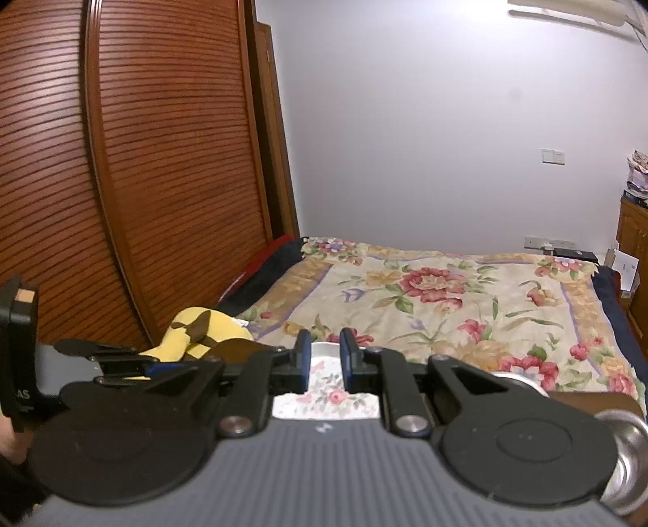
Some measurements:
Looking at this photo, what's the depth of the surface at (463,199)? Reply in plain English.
The camera is 184 cm from the surface at (463,199).
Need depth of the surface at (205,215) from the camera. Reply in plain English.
That's 102 cm.
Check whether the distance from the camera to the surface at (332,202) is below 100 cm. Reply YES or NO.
NO.
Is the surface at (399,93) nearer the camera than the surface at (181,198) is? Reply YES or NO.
NO.
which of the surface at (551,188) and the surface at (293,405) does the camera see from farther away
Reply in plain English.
It would be the surface at (551,188).
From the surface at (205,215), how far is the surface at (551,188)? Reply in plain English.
Roughly 201 cm in a straight line.
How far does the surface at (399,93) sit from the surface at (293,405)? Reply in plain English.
Around 198 cm.
